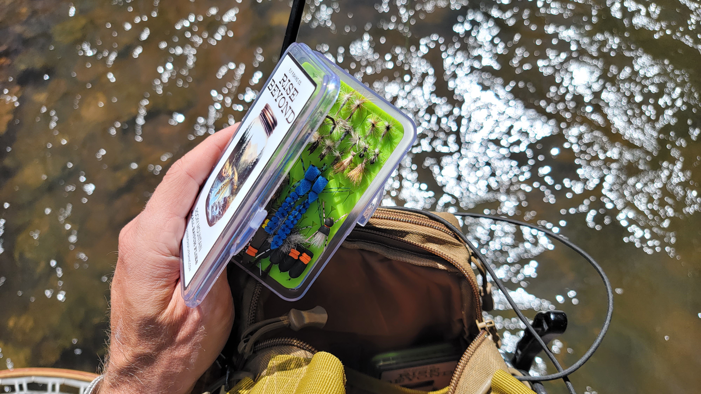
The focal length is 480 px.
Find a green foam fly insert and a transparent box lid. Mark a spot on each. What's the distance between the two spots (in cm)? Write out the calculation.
Green foam fly insert: pixel (338, 179), depth ≈ 23.3 cm
Transparent box lid: pixel (254, 166), depth ≈ 20.5 cm
Difference in the image plane ≈ 3.5 cm
Depth difference = 23.3 - 20.5 = 2.8 cm
Distance = √(difference in the image plane² + depth difference²) = √(3.5² + 2.8²) = 4.5 cm
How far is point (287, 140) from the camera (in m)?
0.190
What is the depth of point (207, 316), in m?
0.248
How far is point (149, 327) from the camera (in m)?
0.247
